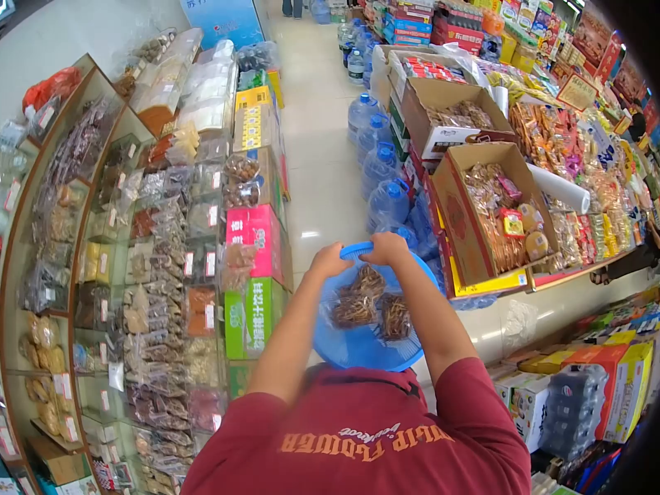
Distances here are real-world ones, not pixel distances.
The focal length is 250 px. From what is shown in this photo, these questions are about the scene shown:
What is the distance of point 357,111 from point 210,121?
1.016 m

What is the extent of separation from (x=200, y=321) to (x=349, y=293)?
0.579 meters

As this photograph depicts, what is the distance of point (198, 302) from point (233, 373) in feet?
1.063

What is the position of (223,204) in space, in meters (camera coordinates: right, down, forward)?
(-0.450, -0.187, 1.004)

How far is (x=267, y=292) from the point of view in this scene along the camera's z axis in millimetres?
922

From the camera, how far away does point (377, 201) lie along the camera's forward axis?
138.3 centimetres

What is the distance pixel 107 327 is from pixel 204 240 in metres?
0.589

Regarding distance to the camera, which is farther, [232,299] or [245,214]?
[245,214]

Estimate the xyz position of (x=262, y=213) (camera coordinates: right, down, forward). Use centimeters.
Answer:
(-28.4, -14.5, 103.6)

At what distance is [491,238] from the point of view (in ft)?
2.630

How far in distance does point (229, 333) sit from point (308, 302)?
0.535 m

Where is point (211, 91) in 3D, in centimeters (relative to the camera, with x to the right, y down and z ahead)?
(-74.1, -104.4, 130.6)

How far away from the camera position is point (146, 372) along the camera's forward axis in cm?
67.3

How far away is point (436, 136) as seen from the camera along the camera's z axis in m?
0.810

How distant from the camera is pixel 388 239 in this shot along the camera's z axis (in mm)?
586

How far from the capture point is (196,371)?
2.637ft

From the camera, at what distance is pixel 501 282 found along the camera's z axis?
89.2 cm

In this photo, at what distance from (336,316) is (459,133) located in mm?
781

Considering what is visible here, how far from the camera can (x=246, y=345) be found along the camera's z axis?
858mm
